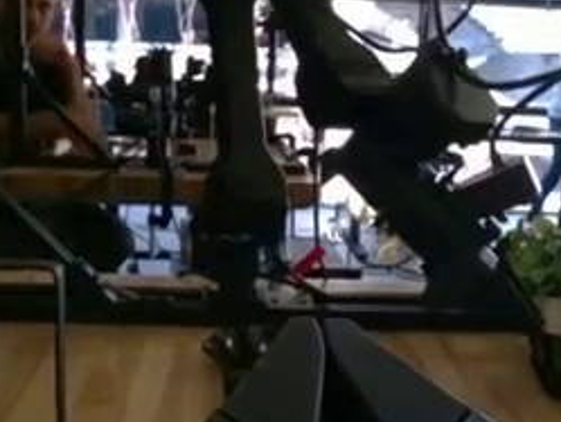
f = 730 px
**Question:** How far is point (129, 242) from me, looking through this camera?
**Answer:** Its depth is about 1761 millimetres.

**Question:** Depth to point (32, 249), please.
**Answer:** Estimated at 758 millimetres.

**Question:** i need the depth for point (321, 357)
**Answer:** Approximately 91 millimetres.

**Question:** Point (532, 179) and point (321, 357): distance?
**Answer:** Roughly 511 millimetres in a straight line.

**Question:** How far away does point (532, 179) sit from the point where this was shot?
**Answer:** The depth is 564 millimetres.

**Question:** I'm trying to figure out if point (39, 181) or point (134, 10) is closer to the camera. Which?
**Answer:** Point (39, 181) is nearer.

